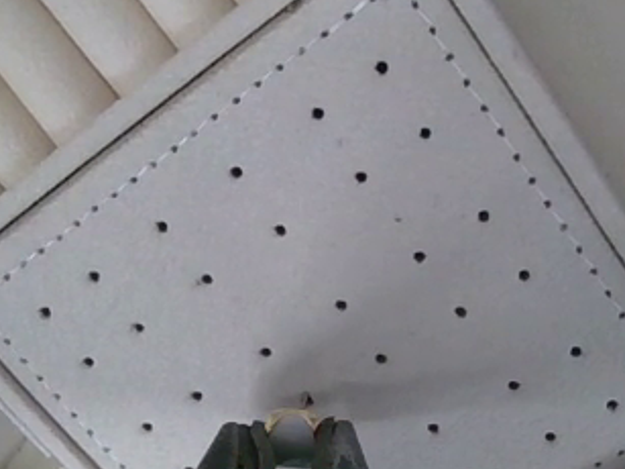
1. Can you tell how far the spot at (365, 368) is from the camera, in cm? Tell me briefly.
Maybe 15.0 centimeters.
2. the depth at the spot at (322, 402), in cm? Answer in a sentence.
Its depth is about 15.4 centimeters.
3. Let me know whether the spot at (347, 86) is farther from the camera than 6 centimeters.
yes
4. Depth reading at the spot at (465, 313), in cm? Tell me briefly.
Roughly 14.5 centimeters.
